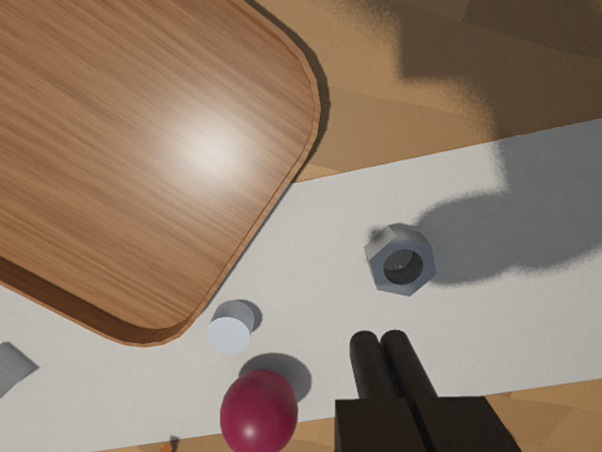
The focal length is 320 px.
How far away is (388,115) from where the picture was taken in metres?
0.192

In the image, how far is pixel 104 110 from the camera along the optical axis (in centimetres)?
18.7

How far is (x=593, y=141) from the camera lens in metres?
0.193

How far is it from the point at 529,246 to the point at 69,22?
31.1 centimetres

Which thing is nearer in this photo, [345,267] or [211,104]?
[211,104]

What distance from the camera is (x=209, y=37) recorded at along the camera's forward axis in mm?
174

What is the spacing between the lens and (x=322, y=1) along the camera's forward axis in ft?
0.566

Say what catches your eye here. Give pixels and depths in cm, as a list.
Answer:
- cap (231, 327): 21.6 cm
- nut (407, 273): 21.3 cm
- tray (130, 146): 19.4 cm
- ball (258, 415): 20.6 cm

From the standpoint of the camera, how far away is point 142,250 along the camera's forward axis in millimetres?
217

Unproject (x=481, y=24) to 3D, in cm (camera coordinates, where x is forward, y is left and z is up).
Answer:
(17.5, -9.9, 11.0)

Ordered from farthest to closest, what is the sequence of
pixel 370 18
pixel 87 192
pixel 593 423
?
pixel 593 423, pixel 87 192, pixel 370 18

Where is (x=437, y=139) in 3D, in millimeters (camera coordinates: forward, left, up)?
(196, -84, 53)

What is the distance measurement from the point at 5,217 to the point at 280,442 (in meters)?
0.236

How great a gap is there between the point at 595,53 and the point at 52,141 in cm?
32.0

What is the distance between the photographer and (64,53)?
0.178 meters

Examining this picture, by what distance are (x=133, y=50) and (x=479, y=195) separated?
0.224 metres

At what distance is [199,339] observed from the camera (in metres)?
0.245

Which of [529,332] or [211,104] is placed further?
[529,332]
